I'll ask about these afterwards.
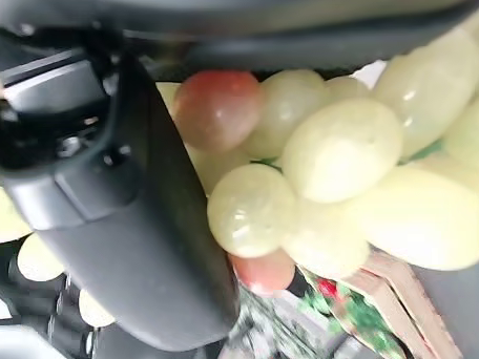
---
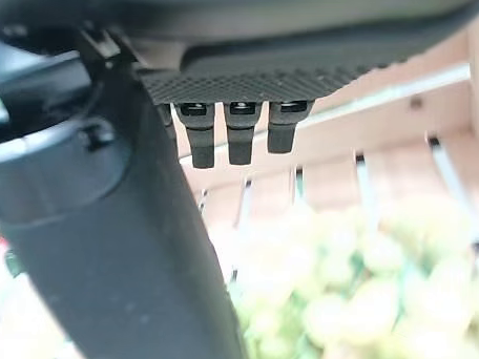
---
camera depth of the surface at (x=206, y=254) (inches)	2.7
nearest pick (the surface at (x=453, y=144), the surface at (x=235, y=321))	surface at (x=235, y=321)
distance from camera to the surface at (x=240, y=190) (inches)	13.2
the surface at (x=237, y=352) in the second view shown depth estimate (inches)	3.2
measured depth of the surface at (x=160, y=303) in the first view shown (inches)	3.0
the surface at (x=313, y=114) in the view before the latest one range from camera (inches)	3.3
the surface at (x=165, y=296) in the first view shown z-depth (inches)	3.0
